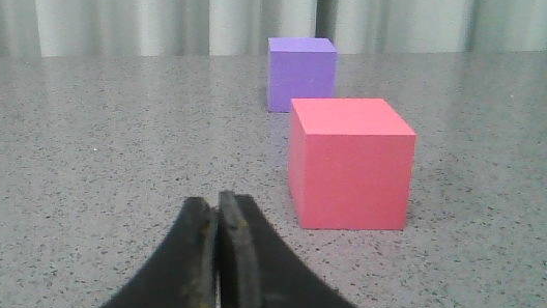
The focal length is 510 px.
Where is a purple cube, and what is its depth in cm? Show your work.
Position in the image: (300, 74)
Edges: (267, 75), (336, 75)
Apparent size = 336 - 267 = 69 px
Physical size ~ 6.3 cm
Distance = focal length * physical size / apparent size = 510 * 6.3 / 69 = 46.6 cm
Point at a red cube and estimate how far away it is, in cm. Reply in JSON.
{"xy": [349, 162], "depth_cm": 28.2}
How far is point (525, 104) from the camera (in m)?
0.504
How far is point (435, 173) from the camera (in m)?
0.364
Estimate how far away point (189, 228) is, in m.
0.102
